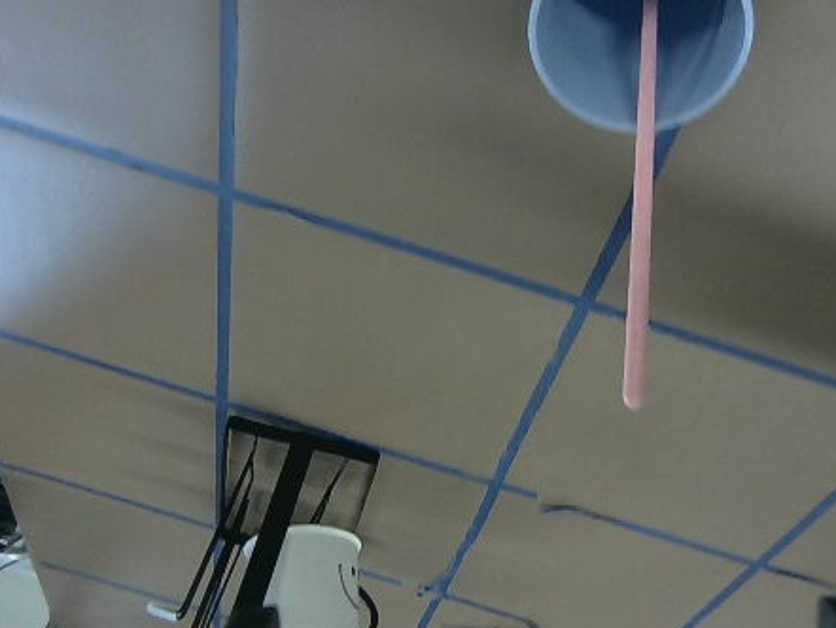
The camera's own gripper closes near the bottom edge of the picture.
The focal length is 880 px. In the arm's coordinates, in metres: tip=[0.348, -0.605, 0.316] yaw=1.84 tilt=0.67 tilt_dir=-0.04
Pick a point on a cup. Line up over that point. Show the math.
Cup: at (644, 12)
Where the gripper would land: (651, 23)
Error right in the picture ≈ -0.004 m
Error up in the picture ≈ 0.000 m
Picture right, in the arm's axes = (cos(yaw), sin(yaw)) = (cos(1.84), sin(1.84)) = (-0.266, 0.964)
Picture up, in the arm's axes = (-sin(yaw), cos(yaw)) = (-0.964, -0.266)
Move = error right × picture right + error up × picture up = -0.004 × (-0.266, 0.964) + 0.000 × (-0.964, -0.266) = (0.001, -0.004) m
New position = tip + move = (0.348, -0.605) + (0.001, -0.004) = (0.349, -0.609) m
Distance to move = √(0.001² + (-0.004)²) = 0.004 m
Lined up before moving (within 0.02 m)? 0.004 < 0.02, so yes
